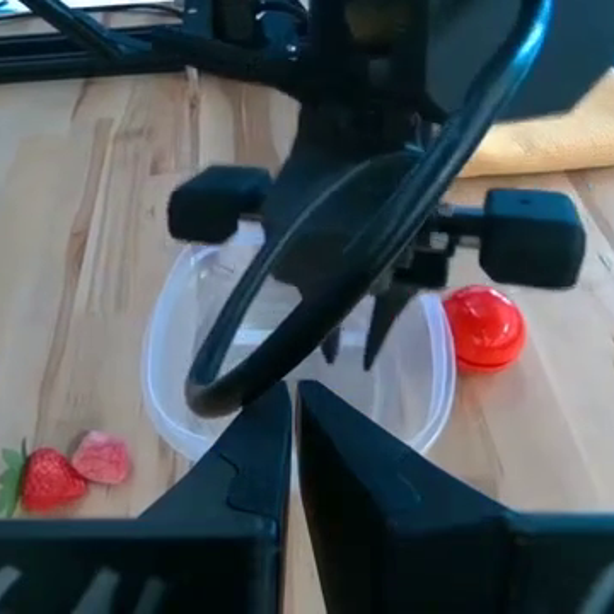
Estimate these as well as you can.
For the red slice at 103,461, the width is 3.2 cm.
Measured in 3D, the distance from the red toy strawberry at 41,485 to the red slice at 103,461 is 3.4 cm.
As far as I can tell, the red toy strawberry at 41,485 is 29.6 cm from the camera.
From the viewpoint of this photo, the red slice at 103,461 is 31.1 cm away.
